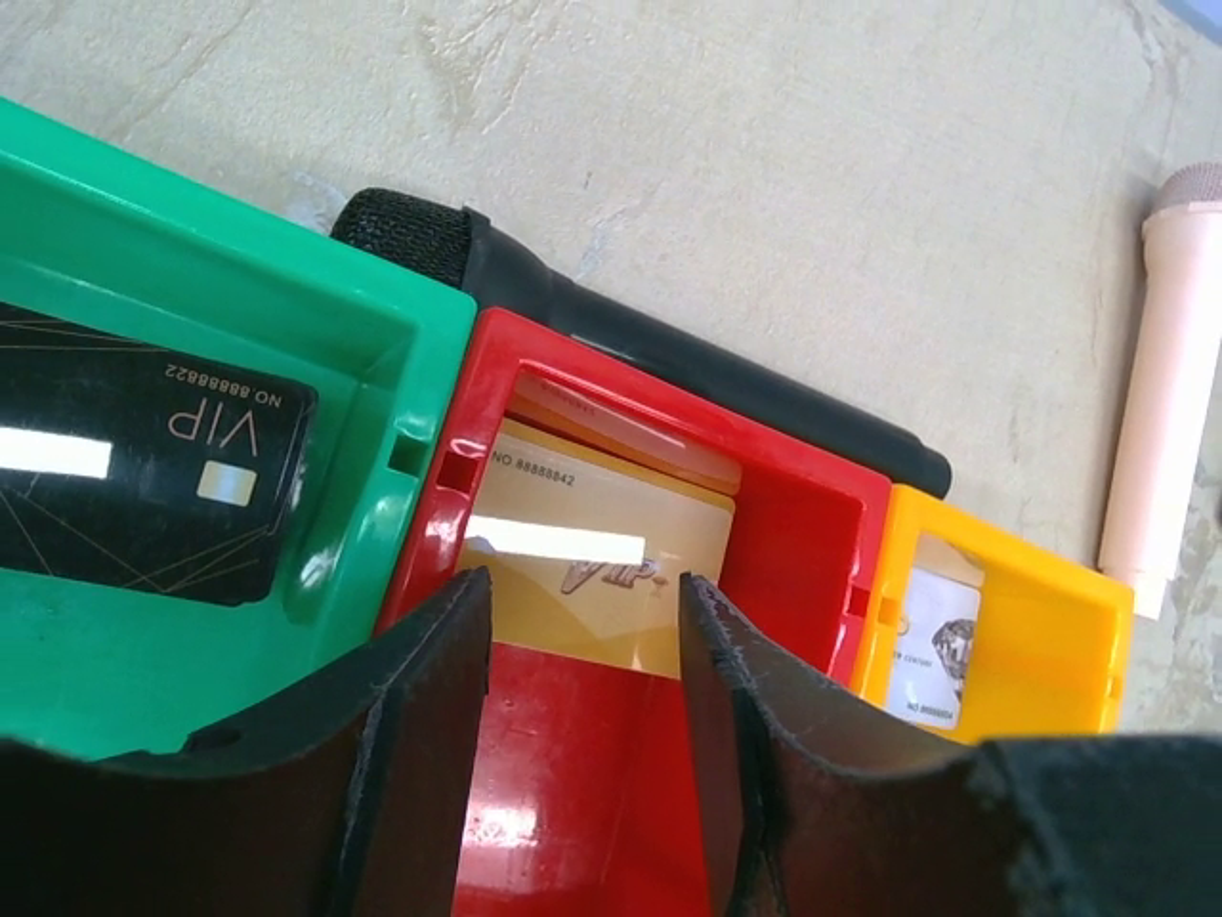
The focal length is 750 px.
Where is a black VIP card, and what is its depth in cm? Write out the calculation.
Position in the image: (134, 478)
Edge pixels: (117, 586), (158, 351)
Size in the image = sqrt((158 - 117)**2 + (586 - 351)**2) = 239 px
True size ~ 5.3 cm
Distance from the camera = focal length * true size / size in the image = 750 * 5.3 / 239 = 16.6 cm
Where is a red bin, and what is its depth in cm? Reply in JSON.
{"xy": [802, 535], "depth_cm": 21.0}
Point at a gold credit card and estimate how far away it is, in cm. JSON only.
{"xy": [602, 556], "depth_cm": 21.4}
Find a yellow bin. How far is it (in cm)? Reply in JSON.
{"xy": [1041, 631], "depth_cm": 26.5}
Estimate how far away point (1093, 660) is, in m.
0.248
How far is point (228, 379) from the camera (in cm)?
17.2
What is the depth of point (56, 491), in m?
0.157
